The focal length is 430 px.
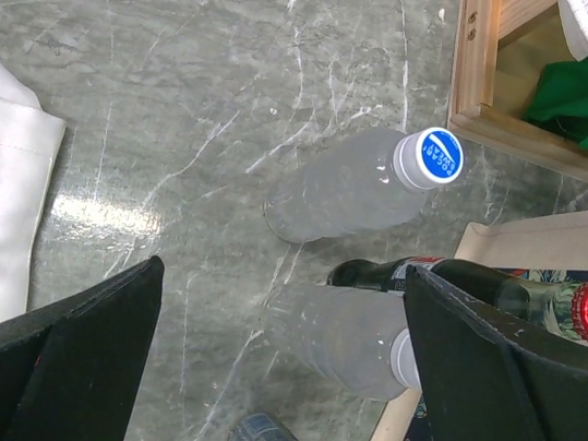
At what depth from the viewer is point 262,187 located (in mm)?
399

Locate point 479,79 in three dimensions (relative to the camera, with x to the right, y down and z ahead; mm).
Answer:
(196, -149, 446)

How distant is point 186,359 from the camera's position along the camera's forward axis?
359mm

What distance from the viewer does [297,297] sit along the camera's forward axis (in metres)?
0.326

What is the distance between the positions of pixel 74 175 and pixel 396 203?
0.257 m

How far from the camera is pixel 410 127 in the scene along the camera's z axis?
0.465 metres

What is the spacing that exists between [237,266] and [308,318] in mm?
116

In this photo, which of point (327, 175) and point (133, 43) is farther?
point (133, 43)

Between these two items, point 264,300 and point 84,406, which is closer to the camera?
point 84,406

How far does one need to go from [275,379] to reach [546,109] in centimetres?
40.4

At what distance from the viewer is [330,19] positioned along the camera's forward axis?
0.444 meters

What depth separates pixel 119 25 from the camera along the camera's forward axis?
14.51 inches

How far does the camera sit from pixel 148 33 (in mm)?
377

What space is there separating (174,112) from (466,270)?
0.272m

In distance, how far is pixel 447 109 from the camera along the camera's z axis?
486 millimetres

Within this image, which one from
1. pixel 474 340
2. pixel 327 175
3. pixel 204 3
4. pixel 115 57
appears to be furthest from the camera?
pixel 204 3

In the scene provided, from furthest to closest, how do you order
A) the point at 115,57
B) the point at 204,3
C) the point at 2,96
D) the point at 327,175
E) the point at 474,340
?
1. the point at 204,3
2. the point at 115,57
3. the point at 2,96
4. the point at 327,175
5. the point at 474,340

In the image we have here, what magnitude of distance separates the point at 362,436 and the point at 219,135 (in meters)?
0.314

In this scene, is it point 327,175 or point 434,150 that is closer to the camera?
point 434,150

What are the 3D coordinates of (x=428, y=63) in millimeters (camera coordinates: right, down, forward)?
(153, -179, 483)

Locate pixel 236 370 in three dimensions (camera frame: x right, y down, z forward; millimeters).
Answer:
(-50, 131, 372)

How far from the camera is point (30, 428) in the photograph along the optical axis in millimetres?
78

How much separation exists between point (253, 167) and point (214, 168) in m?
0.036
